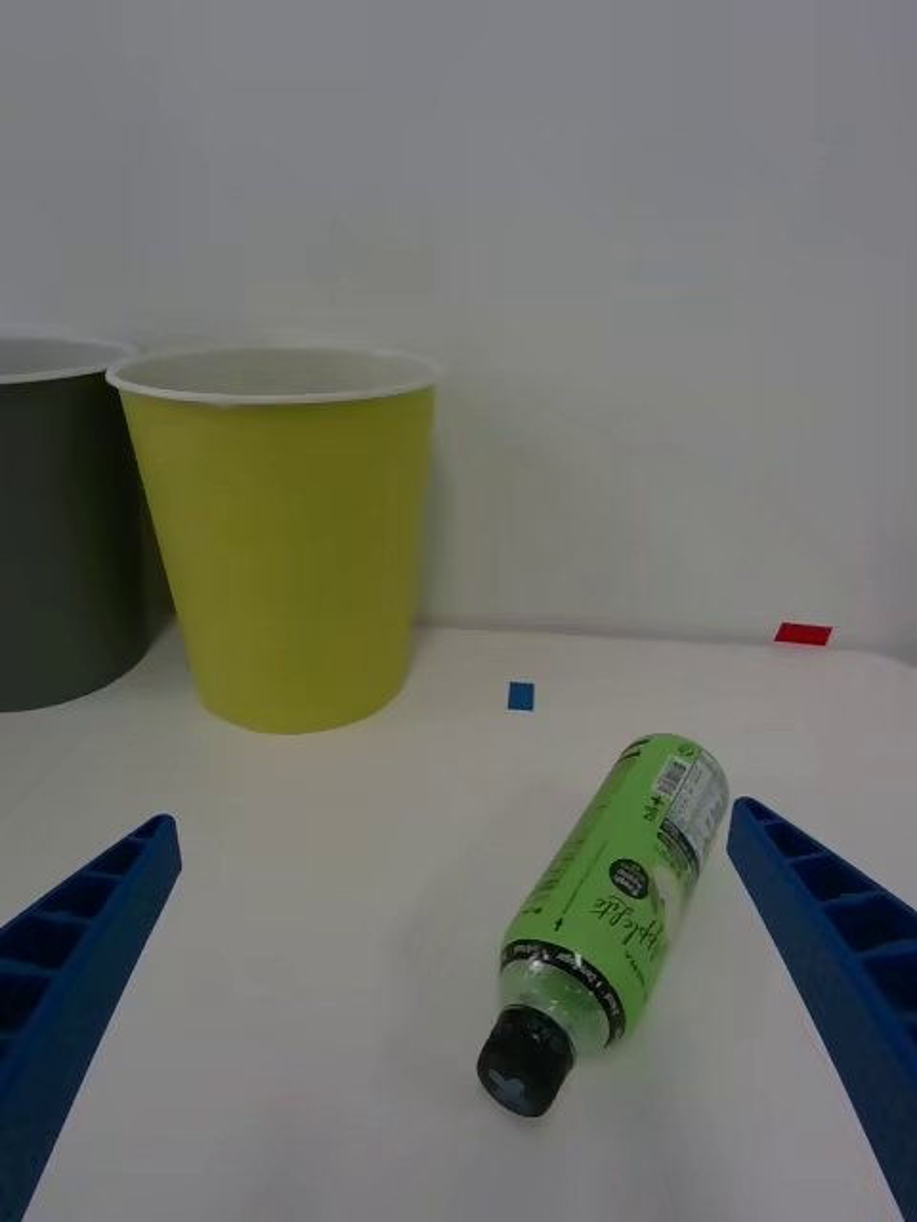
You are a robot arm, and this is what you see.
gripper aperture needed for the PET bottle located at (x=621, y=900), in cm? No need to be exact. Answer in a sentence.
Width-wise, the PET bottle located at (x=621, y=900) comes in at 6 cm.
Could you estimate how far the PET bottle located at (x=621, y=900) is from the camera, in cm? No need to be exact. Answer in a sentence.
From where the picture was taken, the PET bottle located at (x=621, y=900) is about 31 cm away.
